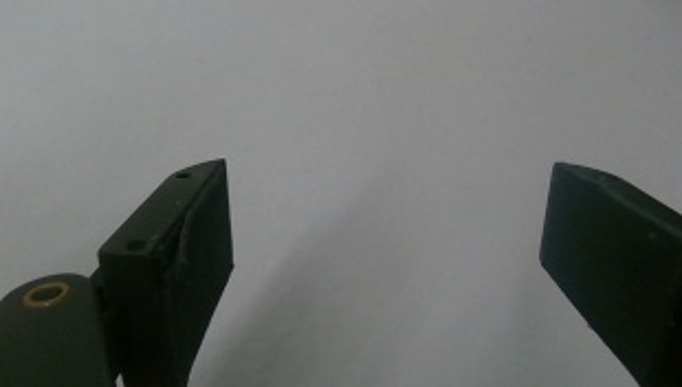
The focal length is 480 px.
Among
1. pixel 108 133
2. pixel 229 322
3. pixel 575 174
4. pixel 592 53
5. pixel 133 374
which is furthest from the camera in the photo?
pixel 592 53

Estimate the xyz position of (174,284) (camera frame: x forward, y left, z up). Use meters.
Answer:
(0.070, 0.024, -0.013)

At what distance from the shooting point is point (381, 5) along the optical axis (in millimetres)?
201

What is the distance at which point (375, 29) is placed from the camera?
0.193m

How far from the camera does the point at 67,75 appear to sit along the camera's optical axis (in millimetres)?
160

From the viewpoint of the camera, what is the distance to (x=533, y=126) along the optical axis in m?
0.181

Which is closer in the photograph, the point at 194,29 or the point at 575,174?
the point at 575,174

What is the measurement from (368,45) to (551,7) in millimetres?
94

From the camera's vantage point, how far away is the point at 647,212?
0.247 ft

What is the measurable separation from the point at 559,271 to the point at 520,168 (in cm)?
8.2

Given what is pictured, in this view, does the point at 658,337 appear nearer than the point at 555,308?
Yes

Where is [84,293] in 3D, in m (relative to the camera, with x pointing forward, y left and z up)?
(0.066, 0.036, -0.014)

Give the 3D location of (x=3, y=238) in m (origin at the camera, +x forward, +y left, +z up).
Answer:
(0.132, 0.095, -0.013)

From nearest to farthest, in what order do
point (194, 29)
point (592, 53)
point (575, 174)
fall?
point (575, 174)
point (194, 29)
point (592, 53)

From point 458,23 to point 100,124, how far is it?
0.147 metres

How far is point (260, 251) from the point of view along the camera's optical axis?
0.142 metres

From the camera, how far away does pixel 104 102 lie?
158 mm

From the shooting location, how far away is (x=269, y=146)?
6.28 inches

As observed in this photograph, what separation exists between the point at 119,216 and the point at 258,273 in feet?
0.146

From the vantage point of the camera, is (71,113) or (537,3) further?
(537,3)

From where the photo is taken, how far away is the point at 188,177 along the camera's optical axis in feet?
0.299

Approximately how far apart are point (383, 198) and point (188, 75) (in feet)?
0.269

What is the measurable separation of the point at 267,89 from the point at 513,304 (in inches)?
4.30
